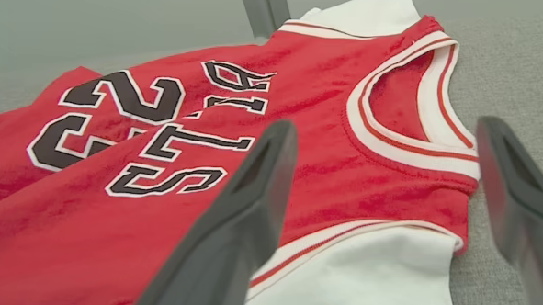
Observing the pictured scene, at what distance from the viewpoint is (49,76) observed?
1.718 ft

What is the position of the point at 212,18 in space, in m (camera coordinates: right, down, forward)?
(-0.101, -0.234, 0.808)

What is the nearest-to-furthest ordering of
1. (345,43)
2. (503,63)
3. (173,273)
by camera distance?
(173,273)
(503,63)
(345,43)

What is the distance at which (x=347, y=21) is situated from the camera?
43.1 centimetres

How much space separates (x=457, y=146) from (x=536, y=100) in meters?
0.085

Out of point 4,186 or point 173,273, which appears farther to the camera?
point 4,186

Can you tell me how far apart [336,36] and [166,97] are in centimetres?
16.1

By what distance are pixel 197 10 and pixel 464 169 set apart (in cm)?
66.4

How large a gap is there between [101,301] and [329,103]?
0.596 ft

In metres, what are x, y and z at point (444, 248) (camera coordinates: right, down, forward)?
(0.076, 0.043, 0.196)

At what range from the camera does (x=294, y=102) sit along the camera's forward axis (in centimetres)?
33.4

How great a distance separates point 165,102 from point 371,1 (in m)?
0.227

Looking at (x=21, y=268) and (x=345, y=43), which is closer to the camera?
(x=21, y=268)

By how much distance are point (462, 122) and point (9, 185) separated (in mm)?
296

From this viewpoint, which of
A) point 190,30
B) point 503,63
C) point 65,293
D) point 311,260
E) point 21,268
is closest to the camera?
point 311,260

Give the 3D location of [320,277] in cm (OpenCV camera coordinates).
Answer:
(2.3, 5.6, 21.0)

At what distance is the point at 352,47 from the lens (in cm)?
38.7

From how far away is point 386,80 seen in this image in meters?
0.334

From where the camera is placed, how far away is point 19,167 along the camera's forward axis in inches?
13.17

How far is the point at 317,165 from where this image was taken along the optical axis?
0.916 feet

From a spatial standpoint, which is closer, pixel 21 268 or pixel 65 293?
pixel 65 293

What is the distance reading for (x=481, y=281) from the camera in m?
0.202

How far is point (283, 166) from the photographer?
0.099 metres
